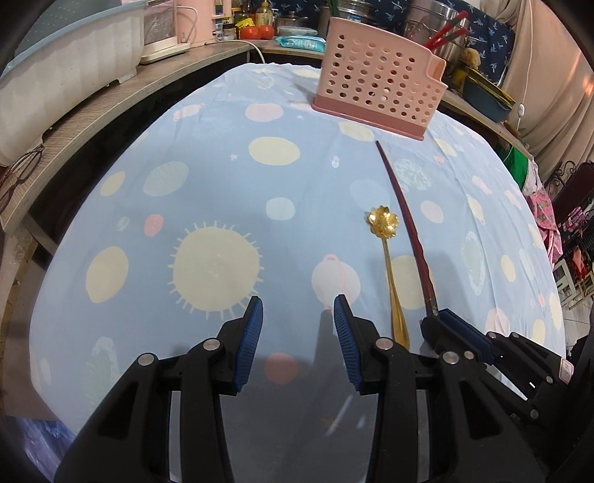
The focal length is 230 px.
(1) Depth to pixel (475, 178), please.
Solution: 268 mm.
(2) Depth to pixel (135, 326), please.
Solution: 116 mm.
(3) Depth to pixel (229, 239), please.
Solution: 160 mm.
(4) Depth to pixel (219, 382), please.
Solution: 63 mm.
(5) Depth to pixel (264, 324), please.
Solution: 132 mm.
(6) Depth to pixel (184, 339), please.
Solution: 119 mm.
